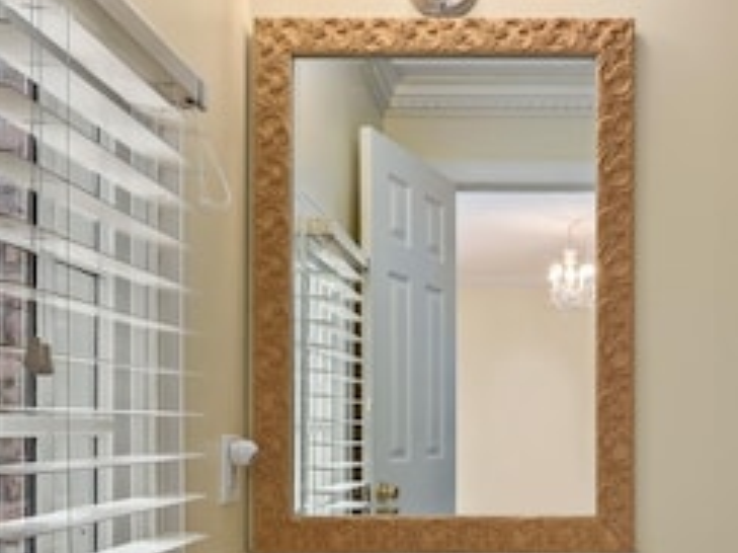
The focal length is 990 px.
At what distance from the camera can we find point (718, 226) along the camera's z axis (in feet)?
6.21

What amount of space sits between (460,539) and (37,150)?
1111 mm

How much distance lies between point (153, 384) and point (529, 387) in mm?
756

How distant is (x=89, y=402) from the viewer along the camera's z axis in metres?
1.31

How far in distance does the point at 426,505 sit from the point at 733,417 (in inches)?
24.6

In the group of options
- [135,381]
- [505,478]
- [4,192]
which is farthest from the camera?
[505,478]

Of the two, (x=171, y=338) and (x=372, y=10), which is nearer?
(x=171, y=338)

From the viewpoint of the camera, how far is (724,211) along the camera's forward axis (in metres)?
1.90

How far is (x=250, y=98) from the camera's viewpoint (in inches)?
81.0

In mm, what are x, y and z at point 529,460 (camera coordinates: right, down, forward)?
(315, 358, 1882)

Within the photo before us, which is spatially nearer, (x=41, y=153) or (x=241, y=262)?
(x=41, y=153)

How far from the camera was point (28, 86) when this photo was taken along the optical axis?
3.87ft

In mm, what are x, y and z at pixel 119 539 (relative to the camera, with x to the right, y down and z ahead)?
(-327, 353, 1351)

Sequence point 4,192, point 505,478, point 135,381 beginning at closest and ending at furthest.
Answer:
point 4,192 < point 135,381 < point 505,478

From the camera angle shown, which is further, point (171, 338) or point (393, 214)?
point (393, 214)

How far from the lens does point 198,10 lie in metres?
1.79

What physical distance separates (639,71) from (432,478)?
2.95 ft

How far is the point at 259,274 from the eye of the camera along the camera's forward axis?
199 cm

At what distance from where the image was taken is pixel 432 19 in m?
2.01

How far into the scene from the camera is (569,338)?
1.91 m

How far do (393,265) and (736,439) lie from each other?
2.48ft

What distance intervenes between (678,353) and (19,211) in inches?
48.7

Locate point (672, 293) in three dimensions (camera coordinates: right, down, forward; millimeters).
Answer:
(595, 31, 1886)
